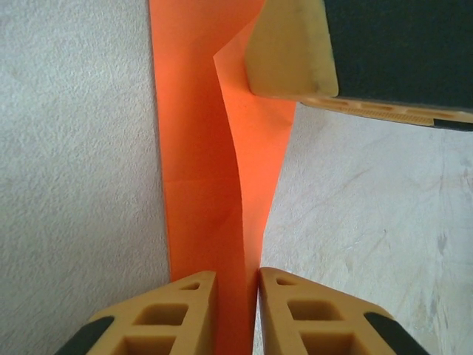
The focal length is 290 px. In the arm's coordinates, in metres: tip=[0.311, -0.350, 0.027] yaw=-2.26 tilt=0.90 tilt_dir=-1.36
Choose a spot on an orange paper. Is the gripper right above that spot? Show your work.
Orange paper: at (224, 136)
Going straight down, the gripper lands at: (232, 280)
Gap right in the picture ≈ -0.002 m
Gap up in the picture ≈ 0.051 m
Picture right, in the arm's axes = (cos(yaw), sin(yaw)) = (cos(-2.26), sin(-2.26)) = (-0.636, -0.772)
Picture up, in the arm's axes = (-sin(yaw), cos(yaw)) = (0.772, -0.636)
Move = gap right × picture right + gap up × picture up = -0.002 × (-0.636, -0.772) + 0.051 × (0.772, -0.636) = (0.041, -0.031) m
New position = tip + move = (0.311, -0.350) + (0.041, -0.031) = (0.352, -0.381) m
Distance to move = √(0.041² + (-0.031)²) = 0.051 m
Lined up (within 0.02 m)? 0.051 ≥ 0.02, so no
